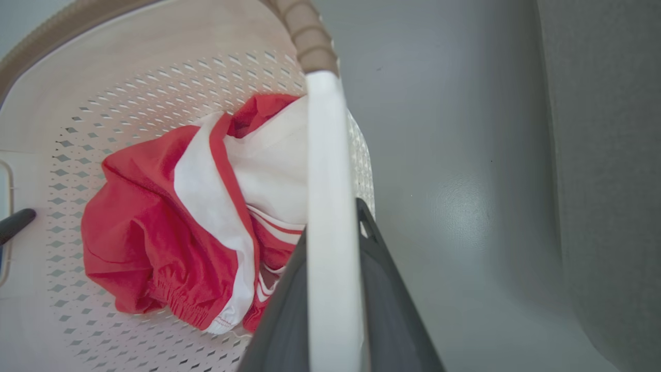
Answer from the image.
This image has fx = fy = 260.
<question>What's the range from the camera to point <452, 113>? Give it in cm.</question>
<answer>20.9 centimeters</answer>
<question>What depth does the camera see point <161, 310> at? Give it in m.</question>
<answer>0.226 meters</answer>
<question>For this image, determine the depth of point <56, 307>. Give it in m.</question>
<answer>0.187 meters</answer>
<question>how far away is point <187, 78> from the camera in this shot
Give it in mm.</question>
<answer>168 millimeters</answer>
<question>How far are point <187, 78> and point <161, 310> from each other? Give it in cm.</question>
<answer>20.7 centimeters</answer>
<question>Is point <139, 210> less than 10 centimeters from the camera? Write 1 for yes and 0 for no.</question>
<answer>0</answer>
